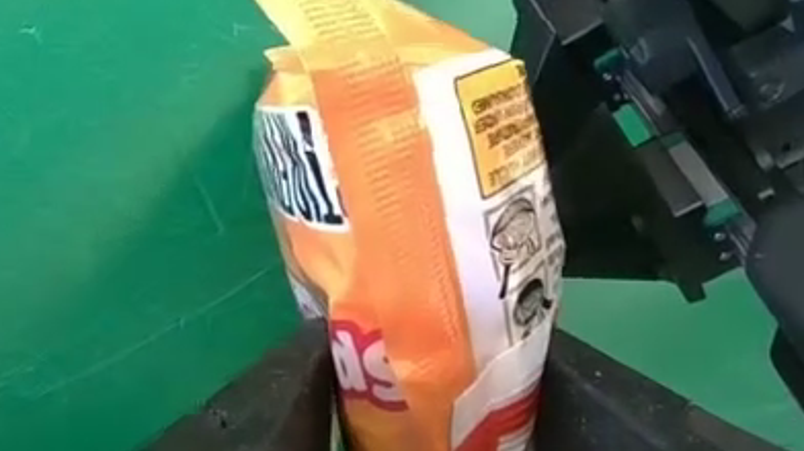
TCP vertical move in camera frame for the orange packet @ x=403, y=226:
Up
